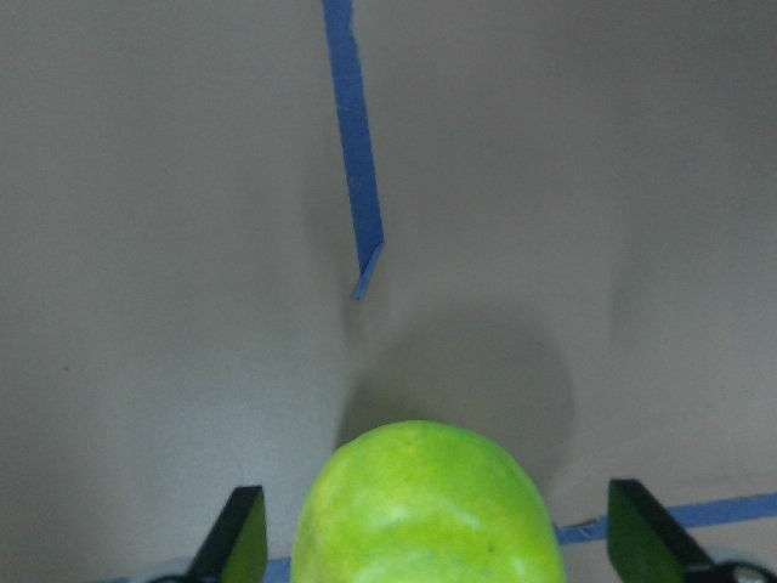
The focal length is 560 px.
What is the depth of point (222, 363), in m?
0.20
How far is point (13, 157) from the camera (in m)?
0.19
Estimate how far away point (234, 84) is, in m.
0.19
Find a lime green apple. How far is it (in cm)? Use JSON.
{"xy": [419, 501], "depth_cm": 16.1}
